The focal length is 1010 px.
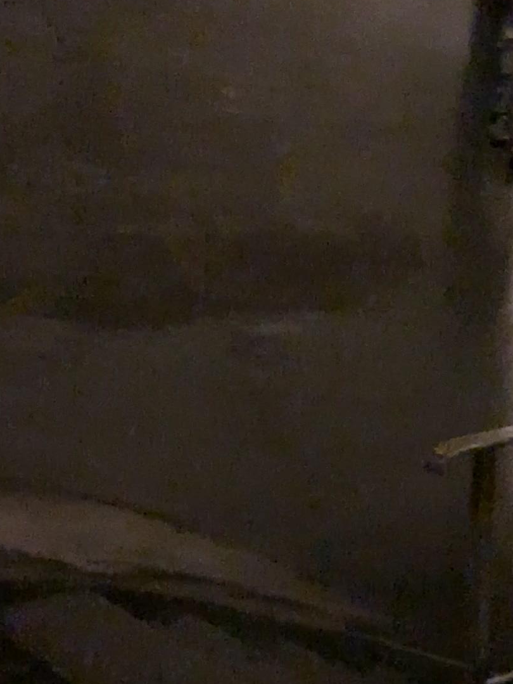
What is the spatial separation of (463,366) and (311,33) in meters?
1.28

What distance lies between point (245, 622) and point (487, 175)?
66.3 inches

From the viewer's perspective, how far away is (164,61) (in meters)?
3.17

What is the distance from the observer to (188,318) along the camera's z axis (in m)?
3.43

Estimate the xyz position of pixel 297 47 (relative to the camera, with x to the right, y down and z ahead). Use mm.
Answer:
(132, -937, 3219)

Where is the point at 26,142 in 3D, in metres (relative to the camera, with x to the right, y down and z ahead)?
(-0.71, -0.62, 3.19)

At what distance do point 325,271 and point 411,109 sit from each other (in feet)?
2.00

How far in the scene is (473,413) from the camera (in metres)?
3.66

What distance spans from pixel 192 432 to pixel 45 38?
1371mm

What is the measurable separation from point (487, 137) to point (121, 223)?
49.4 inches

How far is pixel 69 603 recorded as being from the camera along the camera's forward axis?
289cm

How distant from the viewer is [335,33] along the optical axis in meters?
3.22

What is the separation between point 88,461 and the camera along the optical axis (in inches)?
139

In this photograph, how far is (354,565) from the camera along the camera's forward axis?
378 centimetres

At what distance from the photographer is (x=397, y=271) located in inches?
137

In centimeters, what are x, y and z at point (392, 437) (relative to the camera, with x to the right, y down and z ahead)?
(50, 35, 367)

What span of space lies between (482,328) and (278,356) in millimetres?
742

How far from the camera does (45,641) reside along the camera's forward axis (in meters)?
2.67
